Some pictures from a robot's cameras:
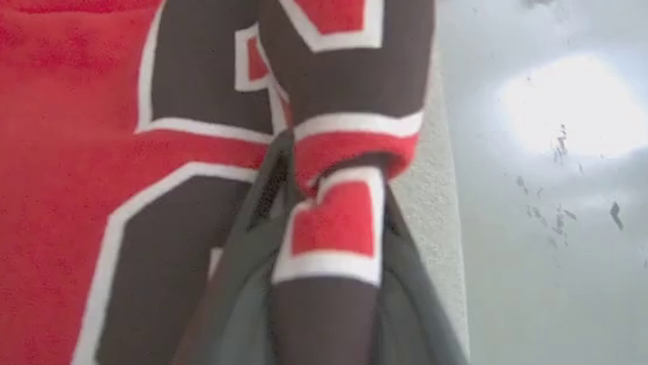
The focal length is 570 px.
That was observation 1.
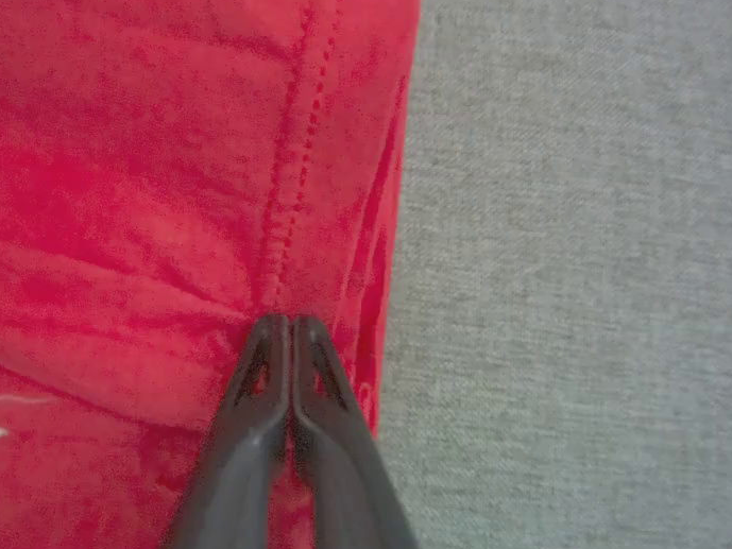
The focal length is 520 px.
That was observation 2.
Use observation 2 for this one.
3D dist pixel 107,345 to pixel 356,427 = 4.9 centimetres.
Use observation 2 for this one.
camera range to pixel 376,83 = 10.0 centimetres.
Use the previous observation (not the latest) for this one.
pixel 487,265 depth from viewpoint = 95.5 centimetres.
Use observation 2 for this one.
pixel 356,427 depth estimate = 7.5 centimetres.
